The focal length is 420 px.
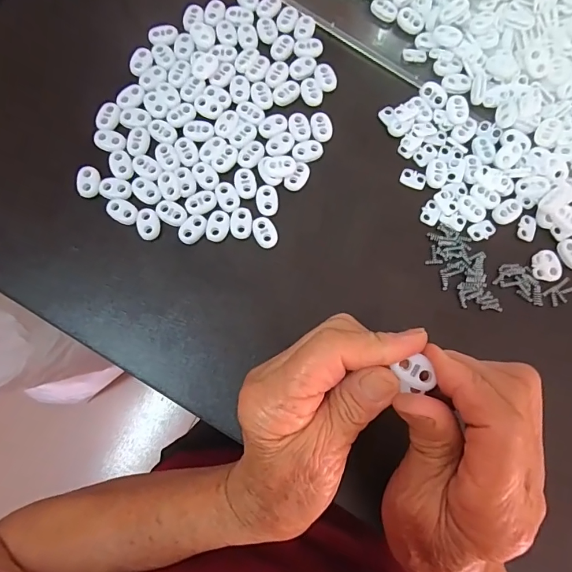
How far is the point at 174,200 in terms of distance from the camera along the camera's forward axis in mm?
297

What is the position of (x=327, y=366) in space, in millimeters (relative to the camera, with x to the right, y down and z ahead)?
(18, 35, 181)

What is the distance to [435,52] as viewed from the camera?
32.3 centimetres

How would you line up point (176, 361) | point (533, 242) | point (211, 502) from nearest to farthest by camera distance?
point (211, 502), point (176, 361), point (533, 242)

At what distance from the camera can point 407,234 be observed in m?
0.30

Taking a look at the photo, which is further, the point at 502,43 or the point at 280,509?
the point at 502,43

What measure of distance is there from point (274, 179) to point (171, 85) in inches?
4.26

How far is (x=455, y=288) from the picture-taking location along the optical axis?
0.29 m

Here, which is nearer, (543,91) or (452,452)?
(452,452)

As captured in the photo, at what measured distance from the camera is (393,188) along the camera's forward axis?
31.1 cm

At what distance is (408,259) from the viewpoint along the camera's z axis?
0.30 metres

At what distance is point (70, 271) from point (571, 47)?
39.6 cm

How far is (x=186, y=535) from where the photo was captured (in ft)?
0.73

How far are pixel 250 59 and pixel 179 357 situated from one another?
0.23 m

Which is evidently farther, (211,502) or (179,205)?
(179,205)

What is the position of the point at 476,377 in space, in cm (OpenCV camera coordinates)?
(8.2, 3.9, 18.1)

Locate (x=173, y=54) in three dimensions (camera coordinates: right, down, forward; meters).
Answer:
(-0.086, -0.178, 0.322)

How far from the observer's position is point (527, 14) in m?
0.31

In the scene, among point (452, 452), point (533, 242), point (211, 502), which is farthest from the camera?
point (533, 242)

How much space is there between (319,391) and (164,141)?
0.724 feet

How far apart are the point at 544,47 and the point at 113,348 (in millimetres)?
375

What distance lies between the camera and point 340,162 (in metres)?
0.31
